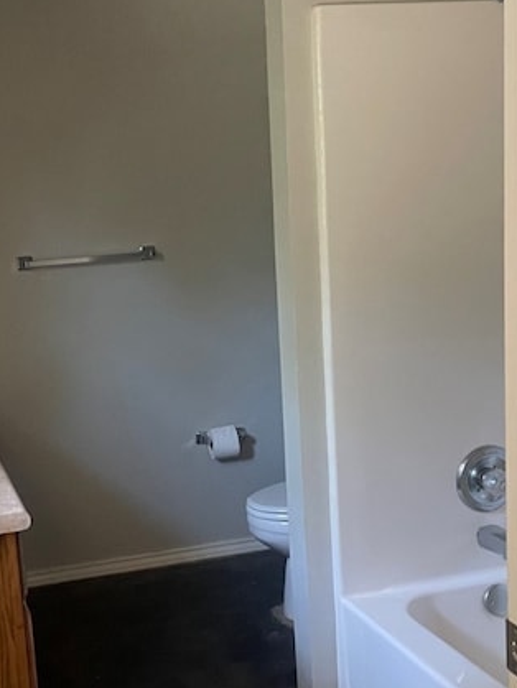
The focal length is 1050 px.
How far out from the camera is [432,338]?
2.52m

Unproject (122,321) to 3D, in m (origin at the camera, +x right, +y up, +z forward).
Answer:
(-0.48, 0.08, 3.65)

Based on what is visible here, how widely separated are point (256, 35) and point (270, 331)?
3.37ft

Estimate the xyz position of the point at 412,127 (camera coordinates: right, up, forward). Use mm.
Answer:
(345, 487, 2446)

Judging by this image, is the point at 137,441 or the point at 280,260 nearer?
the point at 280,260

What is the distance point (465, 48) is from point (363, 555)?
3.91 ft

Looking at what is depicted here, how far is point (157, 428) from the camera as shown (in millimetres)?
3733

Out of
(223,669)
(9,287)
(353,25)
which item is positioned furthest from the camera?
(9,287)

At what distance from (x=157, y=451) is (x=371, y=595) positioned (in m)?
1.40

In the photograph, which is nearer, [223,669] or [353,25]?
[353,25]

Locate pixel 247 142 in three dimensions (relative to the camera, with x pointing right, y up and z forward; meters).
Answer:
(-0.04, 0.70, 3.74)

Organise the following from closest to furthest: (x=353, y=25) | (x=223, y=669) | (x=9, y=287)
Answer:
(x=353, y=25), (x=223, y=669), (x=9, y=287)

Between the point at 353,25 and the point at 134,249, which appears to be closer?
the point at 353,25

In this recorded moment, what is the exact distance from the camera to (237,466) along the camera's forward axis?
3.86 m

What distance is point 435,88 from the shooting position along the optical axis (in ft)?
8.05

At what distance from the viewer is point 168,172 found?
3.66 meters

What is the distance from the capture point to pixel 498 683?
2.06m

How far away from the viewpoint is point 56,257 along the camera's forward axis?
354 centimetres

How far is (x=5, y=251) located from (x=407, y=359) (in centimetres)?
159

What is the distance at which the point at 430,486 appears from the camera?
8.41 feet

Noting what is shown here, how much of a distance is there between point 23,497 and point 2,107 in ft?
4.32

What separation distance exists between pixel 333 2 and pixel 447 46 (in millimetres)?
282

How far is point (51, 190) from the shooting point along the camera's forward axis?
3.52 m
